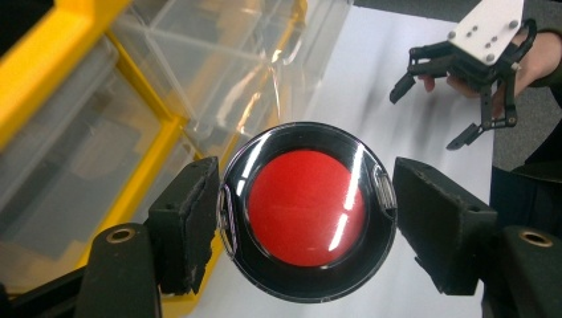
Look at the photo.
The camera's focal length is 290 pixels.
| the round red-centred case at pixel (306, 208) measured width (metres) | 0.052 |
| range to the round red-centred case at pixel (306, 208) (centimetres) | 8.6 |
